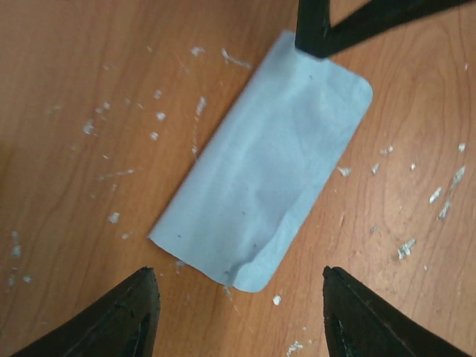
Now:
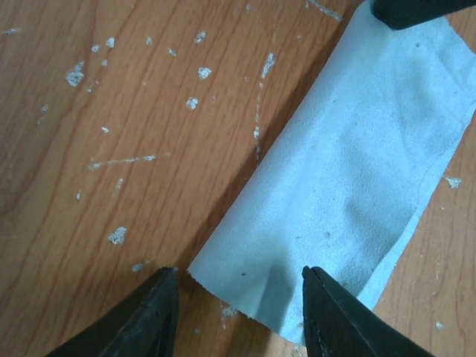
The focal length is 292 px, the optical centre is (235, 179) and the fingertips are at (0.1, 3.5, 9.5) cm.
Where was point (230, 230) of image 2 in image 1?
[172, 210]
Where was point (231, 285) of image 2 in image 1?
[173, 243]
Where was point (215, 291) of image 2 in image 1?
[163, 246]
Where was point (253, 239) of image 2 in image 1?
[186, 214]
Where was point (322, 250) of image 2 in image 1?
[239, 223]
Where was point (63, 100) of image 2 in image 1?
[82, 142]
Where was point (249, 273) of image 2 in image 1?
[183, 235]
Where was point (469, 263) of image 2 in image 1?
[359, 229]
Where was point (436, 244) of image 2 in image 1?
[330, 218]
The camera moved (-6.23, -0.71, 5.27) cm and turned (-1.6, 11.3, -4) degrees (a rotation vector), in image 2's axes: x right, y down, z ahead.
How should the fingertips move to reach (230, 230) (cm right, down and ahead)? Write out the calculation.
Same point in image 1: (172, 210)
Lens distortion: small
Without the rotation = (172, 210) rotated by (1.6, -11.3, 4) degrees = (107, 197)
Disparity in x = 107 − 230 = -123 px
Pixels from centre = 107 − 235 = -128 px
Depth = (focal length × move right − pixels from centre × move ahead) ÷ disparity = (292 × (-6.23) − (-128) × 5.27) ÷ (-123) = (-1819.16 − (-674.56)) ÷ (-123) = -1144.6 ÷ (-123) = 9.3 cm
Right of the camera = (x − centre x) × depth ÷ focal length = (230 − 235) × 9.3 ÷ 292 = -0.2 cm
Down from the camera = (y − centre y) × depth ÷ focal length = (230 − 179) × 9.3 ÷ 292 = 1.6 cm
From the fingertips = (right, down, depth) − fingertips = (-0.2, 1.6, 9.3) − (0.1, 3.5, 9.5) = (-0.3, -1.9, -0.2) cm
Between the fingers? maybe
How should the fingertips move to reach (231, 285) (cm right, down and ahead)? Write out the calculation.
Same point in image 1: (173, 243)
Lens distortion: small
Without the rotation = (173, 243) rotated by (1.6, -11.3, 4) degrees = (105, 232)
Disparity in x = 105 − 231 = -126 px
Pixels from centre = 105 − 235 = -130 px
Depth = (focal length × move right − pixels from centre × move ahead) ÷ disparity = (292 × (-6.23) − (-130) × 5.27) ÷ (-126) = (-1819.16 − (-685.1)) ÷ (-126) = -1134.06 ÷ (-126) = 9.0 cm
Right of the camera = (x − centre x) × depth ÷ focal length = (231 − 235) × 9.0 ÷ 292 = -0.1 cm
Down from the camera = (y − centre y) × depth ÷ focal length = (285 − 179) × 9.0 ÷ 292 = 3.3 cm
From the fingertips = (right, down, depth) − fingertips = (-0.1, 3.3, 9.0) − (0.1, 3.5, 9.5) = (-0.2, -0.2, -0.5) cm
Between the fingers? yes
